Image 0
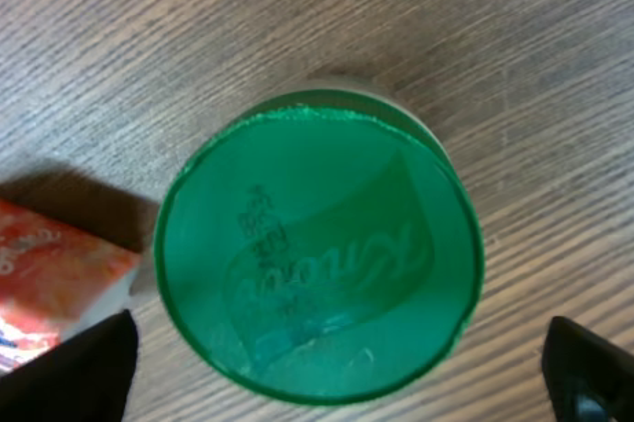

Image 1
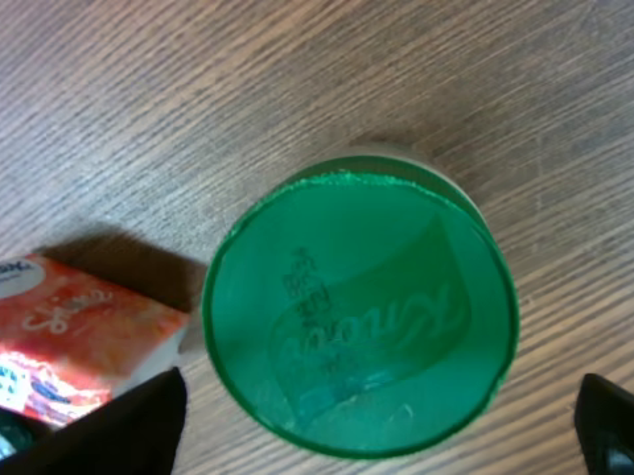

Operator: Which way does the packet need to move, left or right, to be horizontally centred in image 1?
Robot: Right
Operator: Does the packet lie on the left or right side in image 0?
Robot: Left
